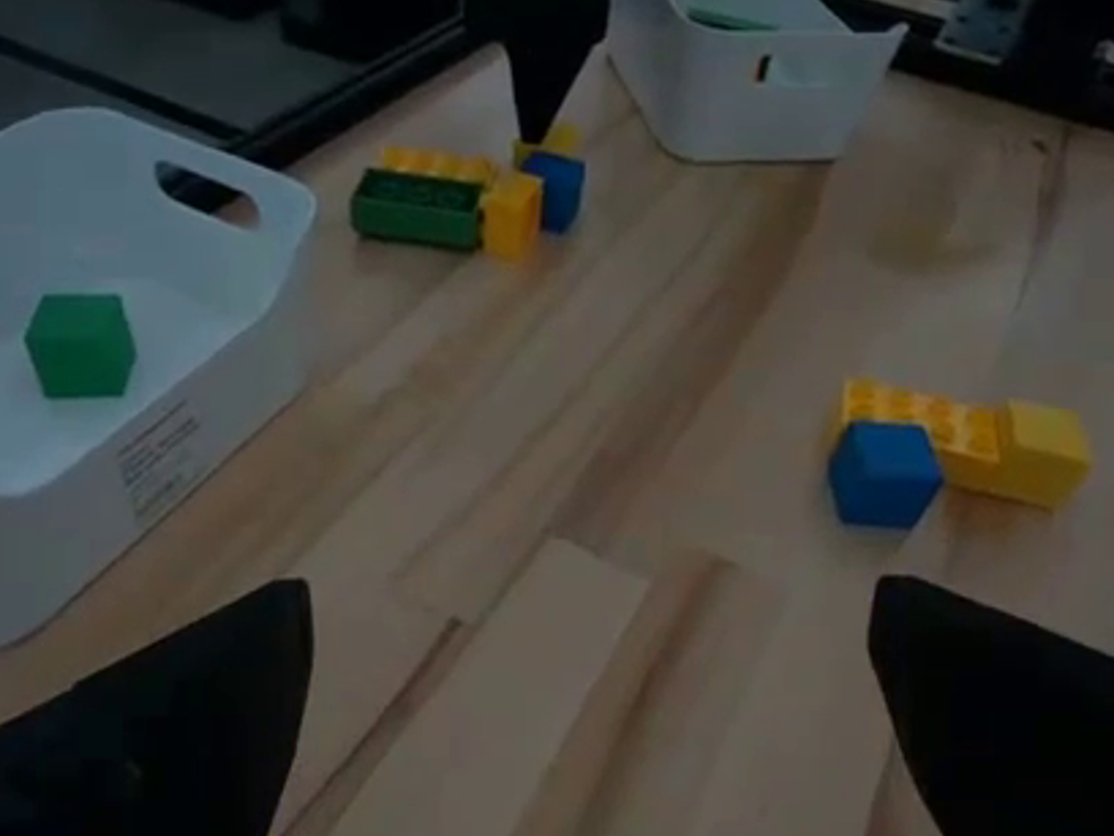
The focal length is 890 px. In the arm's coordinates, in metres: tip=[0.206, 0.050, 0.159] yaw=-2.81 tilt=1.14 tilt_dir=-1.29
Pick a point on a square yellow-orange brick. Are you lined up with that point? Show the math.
Square yellow-orange brick: pixel (1044, 445)
Where the gripper would land if it went straight down: below the picture
Offset right in the picture ≈ 0.210 m
Offset up in the picture ≈ 0.189 m
Picture right, in the arm's axes = (cos(yaw), sin(yaw)) = (cos(-2.81), sin(-2.81)) = (-0.946, -0.326)
Picture up, in the arm's axes = (-sin(yaw), cos(yaw)) = (0.326, -0.946)
Move = offset right · picture right + offset up · picture up = 0.210 · (-0.946, -0.326) + 0.189 · (0.326, -0.946) = (-0.137, -0.247) m
Goal = tip + move = (0.206, 0.050) + (-0.137, -0.247) = (0.069, -0.197) m
Distance to move = √((-0.137)² + (-0.247)²) = 0.282 m
Lined up (within 0.02 m)? 0.282 ≥ 0.02, so no
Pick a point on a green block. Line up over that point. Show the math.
Green block: pixel (74, 336)
Where the gripper would land if it went straight down: below the picture
Offset right in the picture ≈ -0.169 m
Offset up in the picture ≈ 0.210 m
Picture right, in the arm's axes = (cos(yaw), sin(yaw)) = (cos(-2.81), sin(-2.81)) = (-0.946, -0.326)
Picture up, in the arm's axes = (-sin(yaw), cos(yaw)) = (0.326, -0.946)
Move = offset right · picture right + offset up · picture up = -0.169 · (-0.946, -0.326) + 0.210 · (0.326, -0.946) = (0.228, -0.144) m
Goal = tip + move = (0.206, 0.050) + (0.228, -0.144) = (0.434, -0.094) m
Distance to move = √(0.228² + (-0.144)²) = 0.270 m
Lined up before moving (within 0.02 m)? 0.270 ≥ 0.02, so no
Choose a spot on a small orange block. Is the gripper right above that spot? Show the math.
Small orange block: pixel (510, 200)
Where the gripper would land if it went straight down: below the picture
Offset right in the picture ≈ -0.004 m
Offset up in the picture ≈ 0.337 m
Picture right, in the arm's axes = (cos(yaw), sin(yaw)) = (cos(-2.81), sin(-2.81)) = (-0.946, -0.326)
Picture up, in the arm's axes = (-sin(yaw), cos(yaw)) = (0.326, -0.946)
Move = offset right · picture right + offset up · picture up = -0.004 · (-0.946, -0.326) + 0.337 · (0.326, -0.946) = (0.114, -0.317) m
Goal = tip + move = (0.206, 0.050) + (0.114, -0.317) = (0.320, -0.267) m
Distance to move = √(0.114² + (-0.317)²) = 0.337 m
Lined up (within 0.02 m)? 0.337 ≥ 0.02, so no
